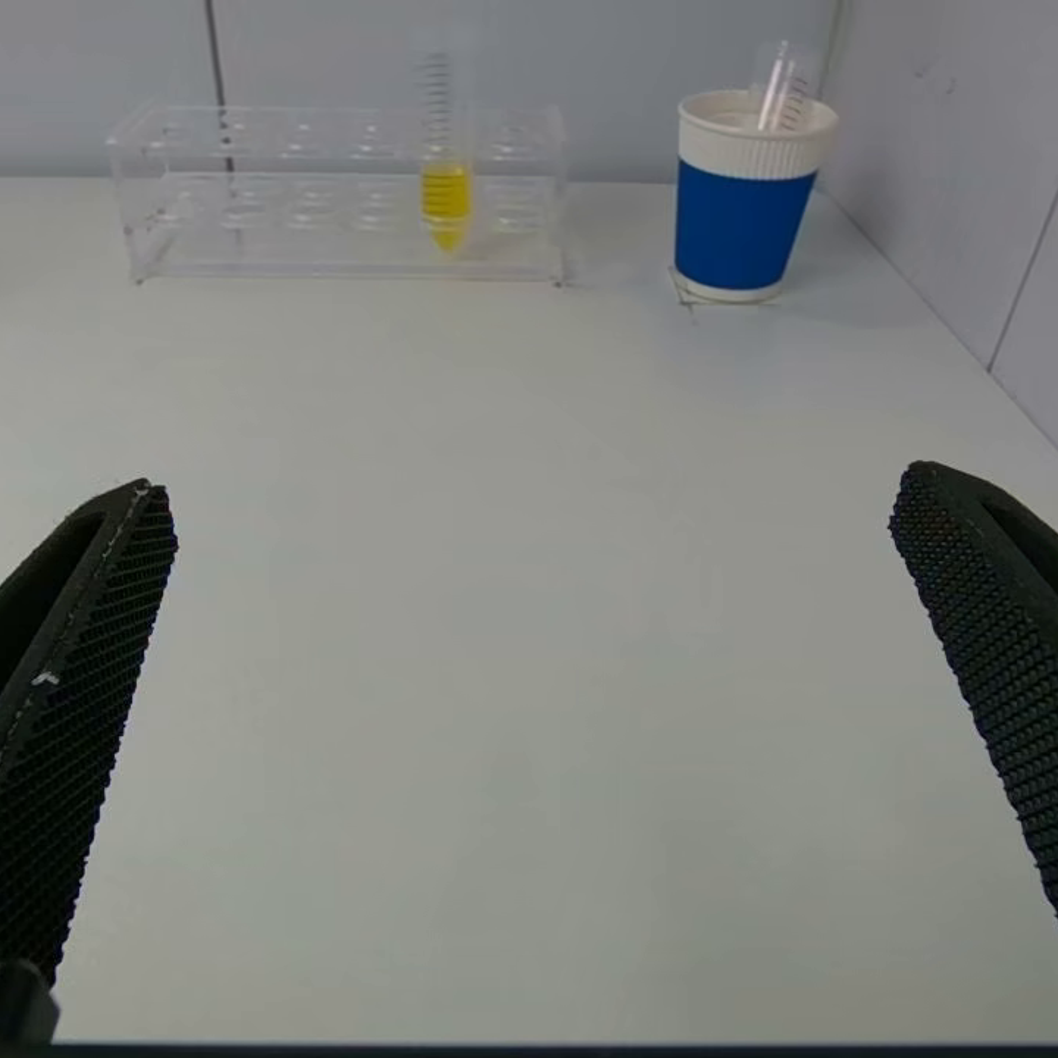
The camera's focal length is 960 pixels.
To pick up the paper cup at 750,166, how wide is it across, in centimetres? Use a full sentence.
The paper cup at 750,166 is roughly 6.2 centimetres across.

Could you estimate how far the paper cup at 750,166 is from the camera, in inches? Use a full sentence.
The paper cup at 750,166 is at a depth of 17.9 inches.

